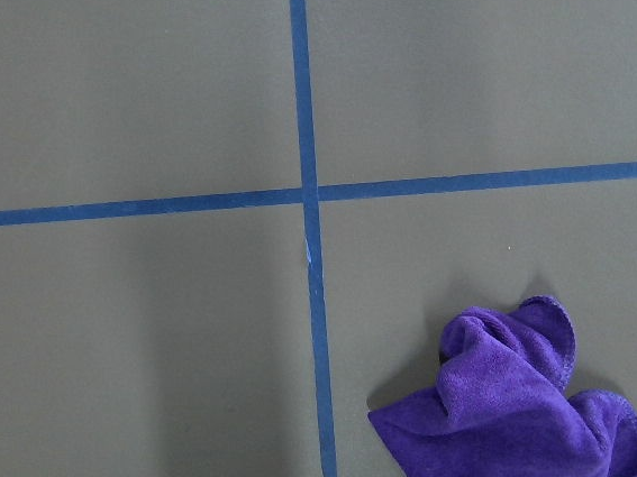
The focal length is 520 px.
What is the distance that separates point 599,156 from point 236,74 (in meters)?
0.237

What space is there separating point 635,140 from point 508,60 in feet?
0.309

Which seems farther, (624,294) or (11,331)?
(11,331)

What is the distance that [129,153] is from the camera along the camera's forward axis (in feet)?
1.129

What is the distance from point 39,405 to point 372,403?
0.741ft

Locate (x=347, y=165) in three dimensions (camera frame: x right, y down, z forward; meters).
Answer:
(0.019, -0.047, 0.336)

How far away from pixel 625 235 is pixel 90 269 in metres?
0.348

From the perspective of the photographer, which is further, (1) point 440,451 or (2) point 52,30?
(2) point 52,30

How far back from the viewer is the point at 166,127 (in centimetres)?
34.2

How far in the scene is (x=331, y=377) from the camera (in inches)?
13.48

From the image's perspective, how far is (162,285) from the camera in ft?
1.136

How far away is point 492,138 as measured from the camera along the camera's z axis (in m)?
0.329

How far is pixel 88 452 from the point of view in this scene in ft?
1.162

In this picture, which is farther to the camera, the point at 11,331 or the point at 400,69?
the point at 11,331

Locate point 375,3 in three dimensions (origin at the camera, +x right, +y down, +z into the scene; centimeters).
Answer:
(3.7, -15.0, 33.0)

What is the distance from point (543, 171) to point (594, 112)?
48mm

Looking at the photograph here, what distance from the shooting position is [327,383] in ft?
1.125

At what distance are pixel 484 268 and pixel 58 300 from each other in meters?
0.283

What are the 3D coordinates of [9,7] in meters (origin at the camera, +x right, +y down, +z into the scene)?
(-0.207, -0.155, 0.345)

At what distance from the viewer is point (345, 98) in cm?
33.4

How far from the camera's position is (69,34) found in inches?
13.51
